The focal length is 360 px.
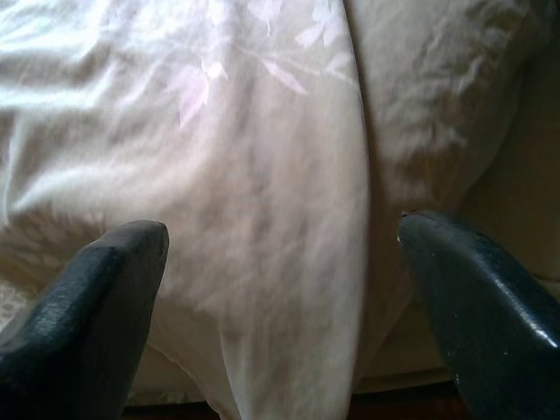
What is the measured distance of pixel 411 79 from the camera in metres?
0.159

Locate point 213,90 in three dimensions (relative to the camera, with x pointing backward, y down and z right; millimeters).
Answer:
(-165, -54, -32)

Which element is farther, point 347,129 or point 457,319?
point 347,129

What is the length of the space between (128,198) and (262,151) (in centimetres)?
6.5

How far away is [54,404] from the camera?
0.052 m

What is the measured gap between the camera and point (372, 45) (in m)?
0.161

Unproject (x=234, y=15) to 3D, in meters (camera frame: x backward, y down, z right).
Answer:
(-0.175, -0.096, -0.023)

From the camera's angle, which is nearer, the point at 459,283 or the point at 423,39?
the point at 459,283

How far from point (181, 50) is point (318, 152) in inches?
3.50

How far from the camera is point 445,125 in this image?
161 mm

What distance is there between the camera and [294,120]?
6.22 inches

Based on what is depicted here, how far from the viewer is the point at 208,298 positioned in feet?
0.519

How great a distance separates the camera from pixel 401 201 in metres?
0.160

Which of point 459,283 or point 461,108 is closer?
point 459,283

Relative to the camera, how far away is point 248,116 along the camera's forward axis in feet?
0.526

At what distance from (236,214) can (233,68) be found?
0.071 meters

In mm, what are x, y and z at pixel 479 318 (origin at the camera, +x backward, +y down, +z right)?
(-68, 22, 39)

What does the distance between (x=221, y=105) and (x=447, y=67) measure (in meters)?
0.106

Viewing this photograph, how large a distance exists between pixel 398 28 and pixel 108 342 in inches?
6.69

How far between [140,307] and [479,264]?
2.85 inches

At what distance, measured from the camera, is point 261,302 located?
15.6 centimetres
